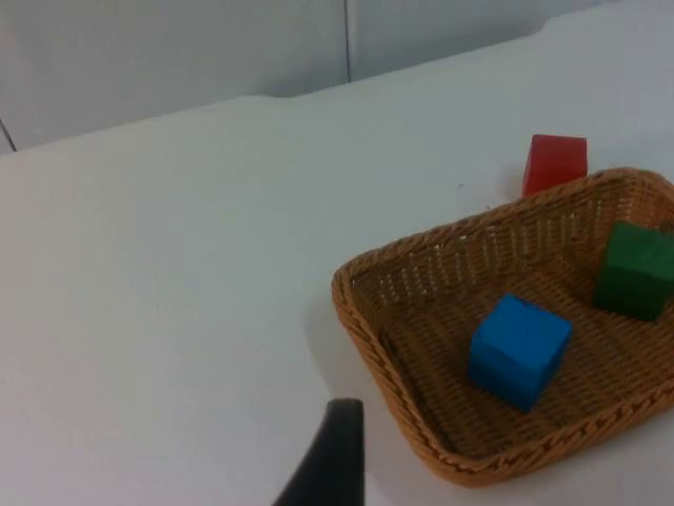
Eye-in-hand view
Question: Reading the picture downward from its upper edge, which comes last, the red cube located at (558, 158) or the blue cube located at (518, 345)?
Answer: the blue cube

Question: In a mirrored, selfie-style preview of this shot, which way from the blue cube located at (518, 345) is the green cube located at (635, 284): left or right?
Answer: left

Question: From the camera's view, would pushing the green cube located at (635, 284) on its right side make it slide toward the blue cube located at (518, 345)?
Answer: yes

